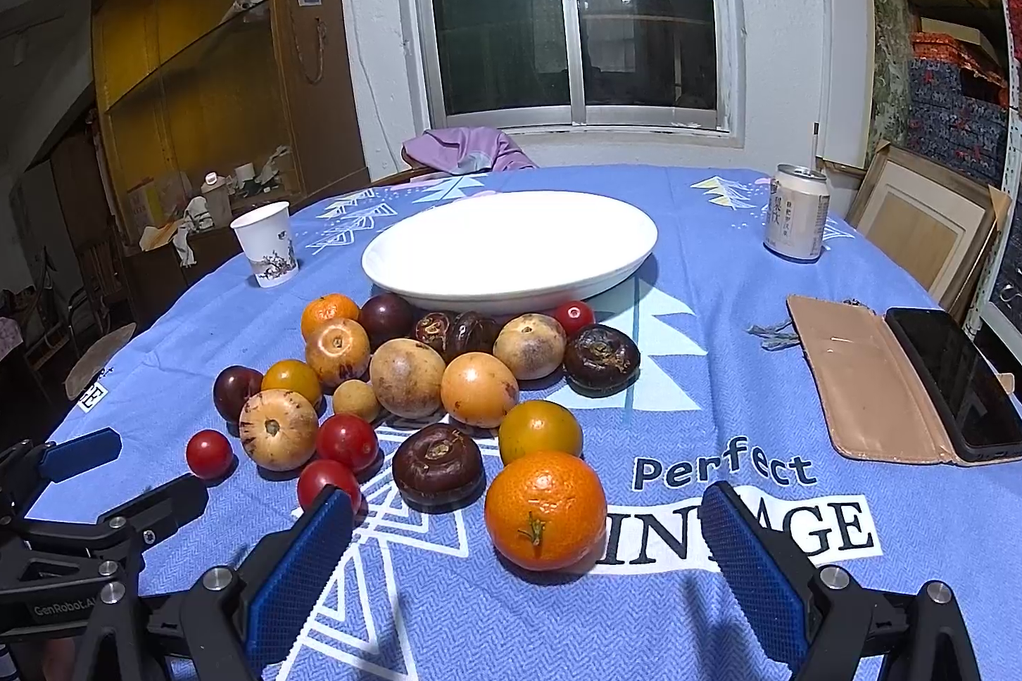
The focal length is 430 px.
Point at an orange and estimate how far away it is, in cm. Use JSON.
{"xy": [547, 506], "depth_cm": 14.2}
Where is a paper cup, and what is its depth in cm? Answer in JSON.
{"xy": [262, 229], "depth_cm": 38.5}
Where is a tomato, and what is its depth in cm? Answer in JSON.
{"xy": [348, 439], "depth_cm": 19.5}
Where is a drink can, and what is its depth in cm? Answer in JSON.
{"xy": [797, 201], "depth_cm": 33.4}
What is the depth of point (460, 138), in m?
1.164
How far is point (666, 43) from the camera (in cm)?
117.5
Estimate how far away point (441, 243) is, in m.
0.429
